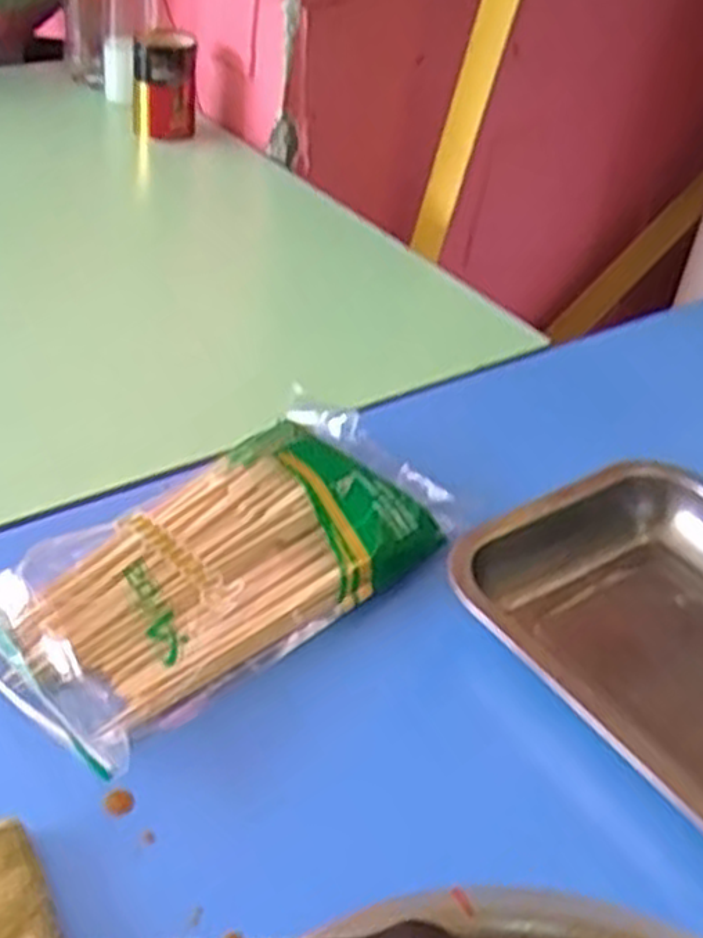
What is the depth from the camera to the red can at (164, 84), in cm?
105.7
